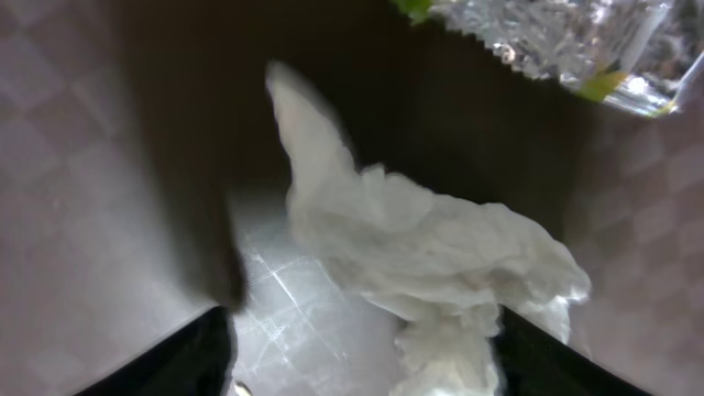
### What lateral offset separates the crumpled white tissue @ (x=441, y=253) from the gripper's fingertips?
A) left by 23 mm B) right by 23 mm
B)

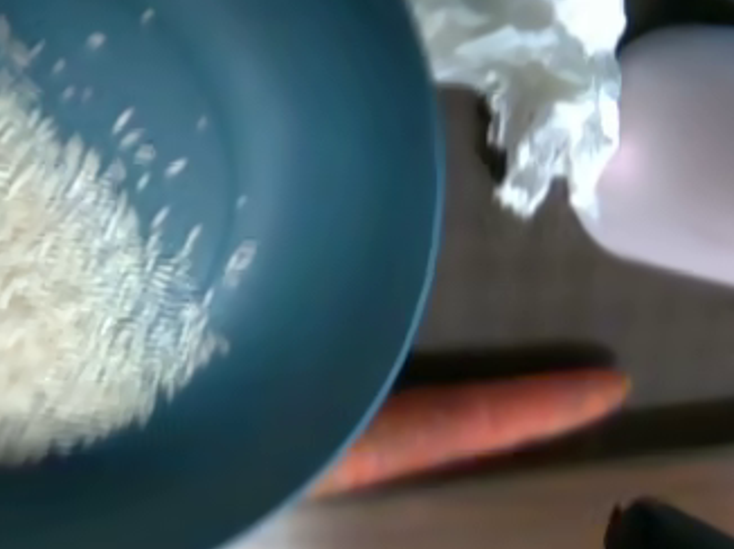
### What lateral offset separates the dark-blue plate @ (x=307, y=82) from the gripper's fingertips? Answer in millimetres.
right by 11 mm

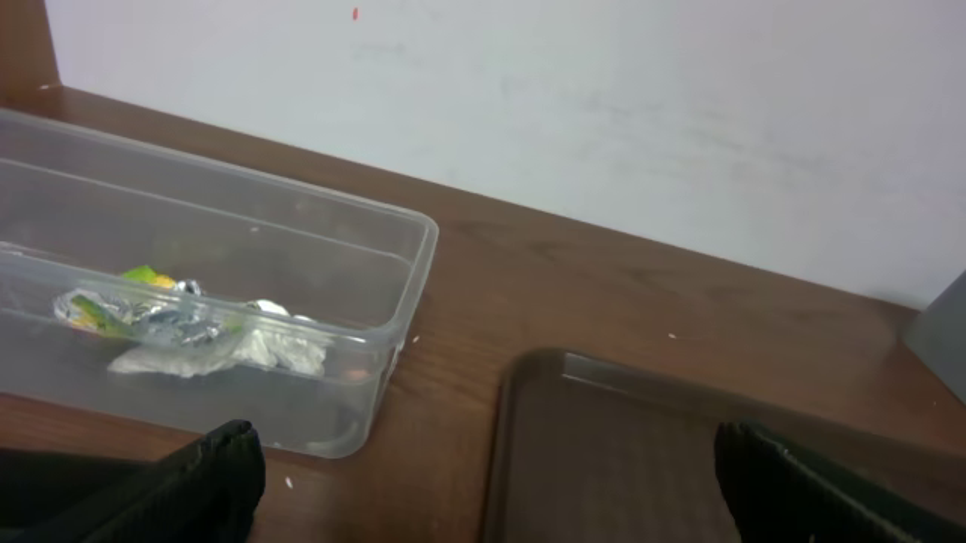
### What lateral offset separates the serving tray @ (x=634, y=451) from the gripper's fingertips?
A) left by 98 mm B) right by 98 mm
B)

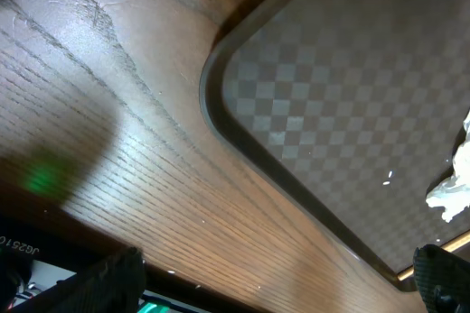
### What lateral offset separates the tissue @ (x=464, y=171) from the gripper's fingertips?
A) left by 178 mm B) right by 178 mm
B)

